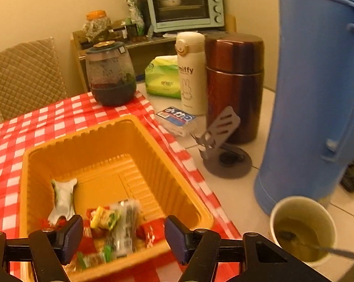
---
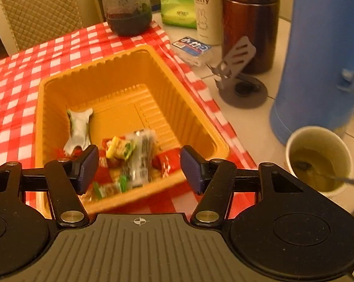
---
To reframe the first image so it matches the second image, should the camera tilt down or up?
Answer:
down
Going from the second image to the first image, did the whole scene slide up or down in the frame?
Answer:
down
